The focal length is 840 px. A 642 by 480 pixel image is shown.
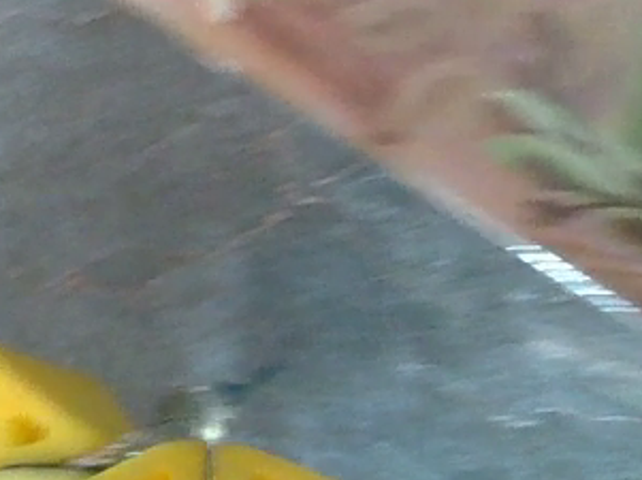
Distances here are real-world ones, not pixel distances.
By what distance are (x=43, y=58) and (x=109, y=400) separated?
17.1 centimetres

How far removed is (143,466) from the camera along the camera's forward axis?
0.082m

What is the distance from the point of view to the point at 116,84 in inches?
10.10

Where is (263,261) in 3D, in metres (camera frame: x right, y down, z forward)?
(-0.017, 0.006, 0.236)

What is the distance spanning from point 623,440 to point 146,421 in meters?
0.175

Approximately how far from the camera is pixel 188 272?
26.0 cm

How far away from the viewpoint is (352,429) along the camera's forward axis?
23.3 centimetres

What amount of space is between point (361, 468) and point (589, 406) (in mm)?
74

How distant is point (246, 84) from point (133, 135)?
0.057 metres

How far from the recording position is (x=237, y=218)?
0.238 m

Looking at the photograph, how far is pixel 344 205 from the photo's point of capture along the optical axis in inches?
8.31

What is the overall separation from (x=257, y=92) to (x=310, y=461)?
0.354ft

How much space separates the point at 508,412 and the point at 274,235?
0.075m

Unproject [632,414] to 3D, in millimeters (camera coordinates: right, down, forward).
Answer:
(61, 35, 179)

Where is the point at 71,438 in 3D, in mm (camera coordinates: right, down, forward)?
(-38, 30, 126)

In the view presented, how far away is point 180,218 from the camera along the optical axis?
0.256 meters

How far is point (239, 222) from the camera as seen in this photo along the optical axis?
0.782 ft

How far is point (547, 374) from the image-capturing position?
18.9cm
